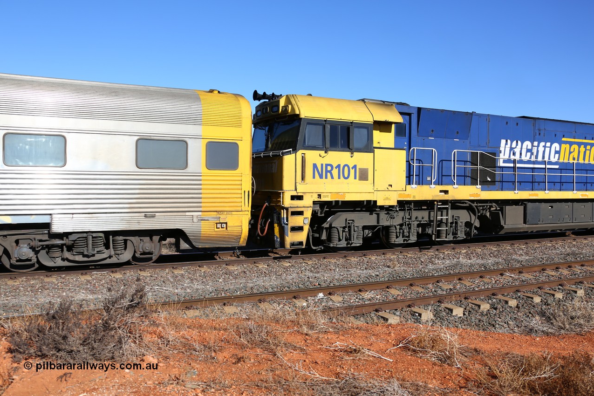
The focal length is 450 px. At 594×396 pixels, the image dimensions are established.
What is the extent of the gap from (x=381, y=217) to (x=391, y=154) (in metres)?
1.61

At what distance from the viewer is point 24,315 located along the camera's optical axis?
543cm

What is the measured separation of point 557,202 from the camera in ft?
47.5

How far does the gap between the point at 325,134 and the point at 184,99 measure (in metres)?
3.15

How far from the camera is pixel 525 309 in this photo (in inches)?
278

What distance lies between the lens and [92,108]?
830 cm

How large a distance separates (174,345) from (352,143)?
21.9 ft

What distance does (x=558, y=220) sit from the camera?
1439cm

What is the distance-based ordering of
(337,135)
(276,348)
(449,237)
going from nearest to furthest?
(276,348) → (337,135) → (449,237)

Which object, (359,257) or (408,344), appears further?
(359,257)

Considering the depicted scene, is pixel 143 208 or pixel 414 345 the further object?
pixel 143 208

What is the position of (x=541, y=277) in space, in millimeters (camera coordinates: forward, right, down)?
(9108, 4964, 1615)

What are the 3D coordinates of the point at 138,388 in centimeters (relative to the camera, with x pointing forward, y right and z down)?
(386, -137, 164)

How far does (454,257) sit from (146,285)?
291 inches

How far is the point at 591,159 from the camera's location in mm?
15572

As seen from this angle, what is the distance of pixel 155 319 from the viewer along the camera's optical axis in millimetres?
5556

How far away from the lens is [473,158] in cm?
1309

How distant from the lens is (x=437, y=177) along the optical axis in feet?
41.0

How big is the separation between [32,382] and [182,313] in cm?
249

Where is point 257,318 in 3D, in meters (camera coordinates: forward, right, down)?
(5.87, -0.52, 1.58)

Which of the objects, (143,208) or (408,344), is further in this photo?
(143,208)

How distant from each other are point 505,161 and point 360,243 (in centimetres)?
593

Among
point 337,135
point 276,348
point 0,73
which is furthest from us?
point 337,135
